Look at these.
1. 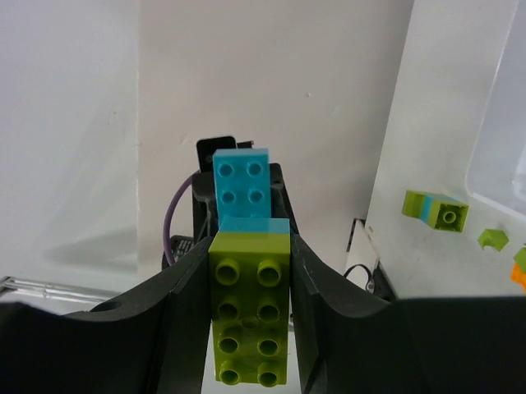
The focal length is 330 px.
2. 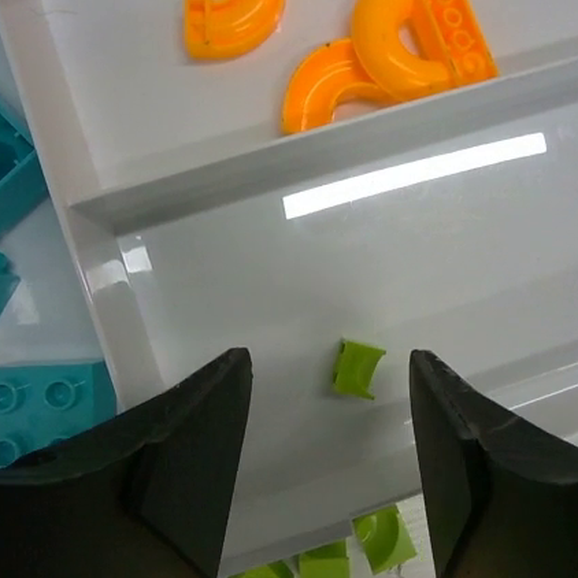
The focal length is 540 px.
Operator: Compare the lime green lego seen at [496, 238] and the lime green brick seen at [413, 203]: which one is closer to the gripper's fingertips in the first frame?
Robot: the lime green lego
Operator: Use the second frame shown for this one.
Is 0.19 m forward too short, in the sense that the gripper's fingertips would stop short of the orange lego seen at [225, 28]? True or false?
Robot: false
